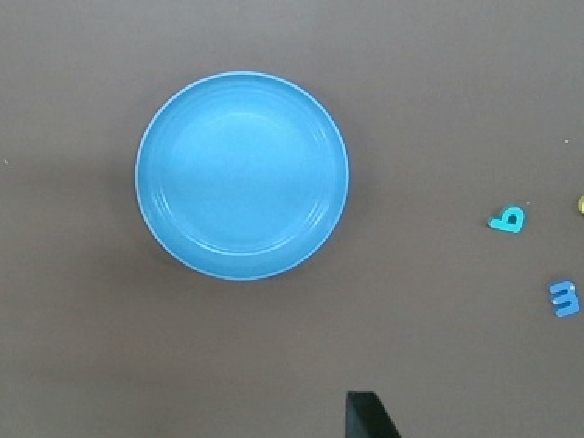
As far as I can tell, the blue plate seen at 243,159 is 56.8 centimetres from the camera.
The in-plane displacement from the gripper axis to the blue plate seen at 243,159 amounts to 4.2 centimetres right and 4.4 centimetres up.
